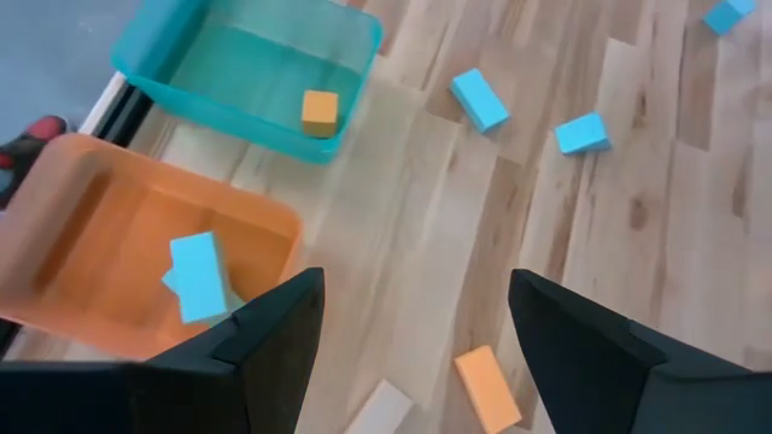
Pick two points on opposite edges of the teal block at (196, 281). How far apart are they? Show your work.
Actual span: about 5.9 cm
Edge pixels: (185, 238), (206, 317)
Span in the image = sqrt((206 - 185)^2 + (317 - 238)^2) = 82 px
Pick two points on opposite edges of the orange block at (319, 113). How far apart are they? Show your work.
Actual span: about 3.0 cm
Edge pixels: (303, 112), (338, 115)
Span in the image = sqrt((338 - 303)^2 + (115 - 112)^2) = 35 px
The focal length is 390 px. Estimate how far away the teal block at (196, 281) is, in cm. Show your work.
Depth = focal length * actual span / span in the image = 390 * 5.9 / 82 = 28.1 cm
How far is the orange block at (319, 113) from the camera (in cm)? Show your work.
Depth = focal length * actual span / span in the image = 390 * 3.0 / 35 = 33.4 cm
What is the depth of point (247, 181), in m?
0.34
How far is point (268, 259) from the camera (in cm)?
32.8
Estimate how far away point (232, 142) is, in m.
0.35
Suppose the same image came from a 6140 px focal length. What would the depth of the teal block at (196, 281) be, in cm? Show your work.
Depth = focal length * actual span / span in the image = 6140 * 5.9 / 82 = 441.8 cm
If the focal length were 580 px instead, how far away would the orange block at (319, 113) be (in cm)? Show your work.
Depth = focal length * actual span / span in the image = 580 * 3.0 / 35 = 49.7 cm
